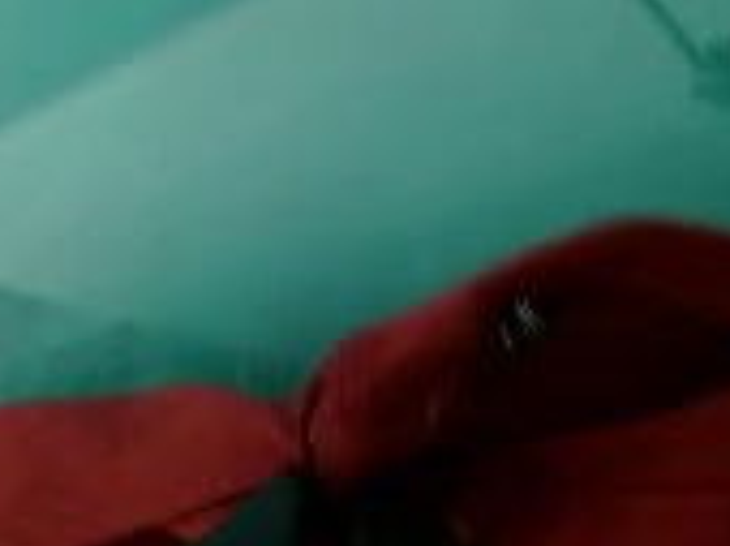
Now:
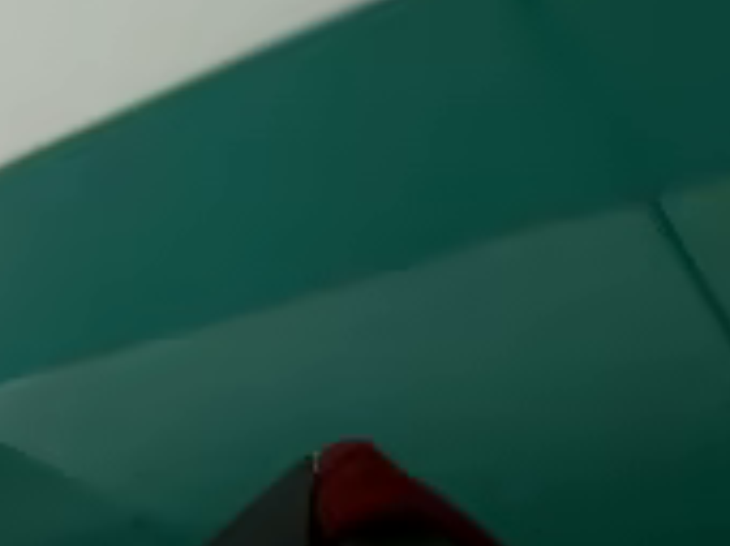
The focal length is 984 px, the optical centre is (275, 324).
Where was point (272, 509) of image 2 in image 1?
on the gripper
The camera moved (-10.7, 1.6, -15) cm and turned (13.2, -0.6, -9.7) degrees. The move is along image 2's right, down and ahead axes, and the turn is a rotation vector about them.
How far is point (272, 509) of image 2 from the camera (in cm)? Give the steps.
Match in image 1: it moves with the camera, so can't triangulate
Estimated depth: about 14.1 cm
